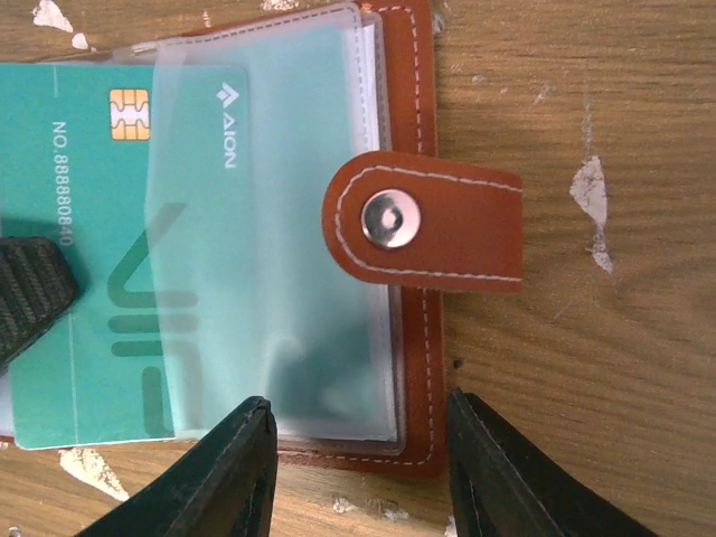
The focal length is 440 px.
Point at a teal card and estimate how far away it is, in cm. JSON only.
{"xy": [75, 131], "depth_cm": 9.5}
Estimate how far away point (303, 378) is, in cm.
9.7
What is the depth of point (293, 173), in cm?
9.3
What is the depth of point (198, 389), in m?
0.100
